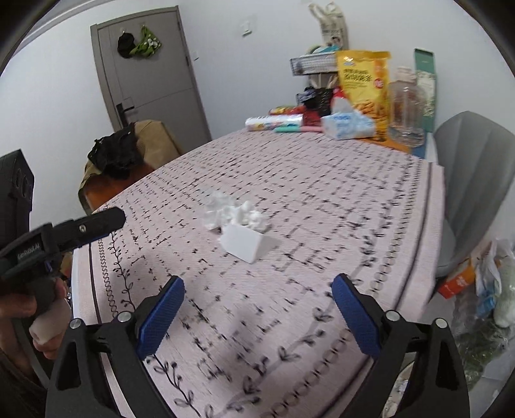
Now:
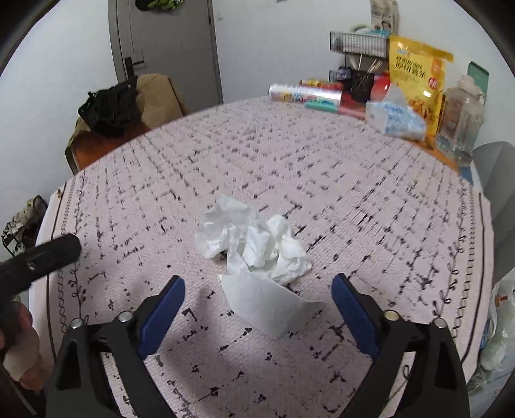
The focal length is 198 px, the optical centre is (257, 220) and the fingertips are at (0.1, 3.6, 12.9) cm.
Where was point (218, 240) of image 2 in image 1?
[215, 220]
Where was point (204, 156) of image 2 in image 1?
[202, 181]
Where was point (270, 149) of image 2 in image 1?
[247, 169]
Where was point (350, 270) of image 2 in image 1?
[296, 225]
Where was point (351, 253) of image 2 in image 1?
[297, 217]
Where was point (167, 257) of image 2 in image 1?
[187, 238]
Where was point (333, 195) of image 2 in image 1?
[288, 188]
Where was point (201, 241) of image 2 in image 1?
[206, 223]
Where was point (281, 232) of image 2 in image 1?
[250, 209]
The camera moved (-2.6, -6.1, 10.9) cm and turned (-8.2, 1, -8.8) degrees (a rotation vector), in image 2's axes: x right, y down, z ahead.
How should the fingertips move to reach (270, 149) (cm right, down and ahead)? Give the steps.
Same point in image 1: (247, 169)
Lens distortion: too large to triangulate
Depth ≈ 27.3 cm
Right of the camera ≈ 1.9 cm
Down from the camera ≈ -10.2 cm
Offset = (right, down, depth) - fingertips = (1.9, -10.2, 27.3) - (0.1, 3.6, 12.9) = (1.8, -13.8, 14.4) cm
Would closing now pinch that exact spot? no
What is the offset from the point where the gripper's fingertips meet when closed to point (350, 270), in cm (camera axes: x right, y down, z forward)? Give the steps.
Same point in image 1: (296, 225)
Lens distortion: significant, but it mostly cancels in the depth
Without the rotation = (296, 225) rotated by (8.2, -1, 8.8) degrees = (294, 202)
Shift in y = 202 - 270 = -68 px
Pixels from centre = 202 - 220 = -18 px
Depth = (focal length · move down - pixels from centre · move ahead) / shift = (198 · (-6.1) - (-18) · 10.9) / (-68) = (-1207.8 - (-196.2)) / (-68) = -1011.6 / (-68) = 14.9 cm
Right of the camera ≈ 7.7 cm
Down from the camera ≈ 4.2 cm
Offset = (right, down, depth) - fingertips = (7.7, 4.2, 14.9) - (0.1, 3.6, 12.9) = (7.6, 0.6, 2.0) cm
Would closing now pinch that exact spot? no
